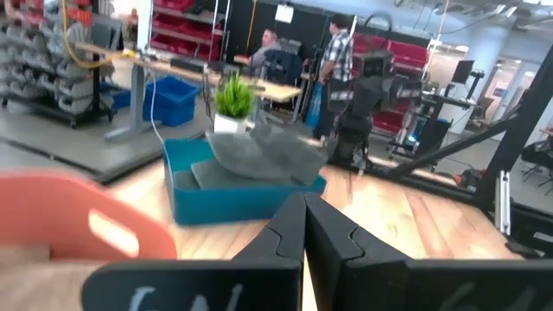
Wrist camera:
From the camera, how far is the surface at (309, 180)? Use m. 0.46
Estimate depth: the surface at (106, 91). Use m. 3.06
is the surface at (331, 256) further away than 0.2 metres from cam no
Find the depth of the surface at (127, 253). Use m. 0.23
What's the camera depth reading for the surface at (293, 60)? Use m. 2.57
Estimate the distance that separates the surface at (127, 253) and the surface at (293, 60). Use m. 2.55
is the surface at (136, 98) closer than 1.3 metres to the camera no
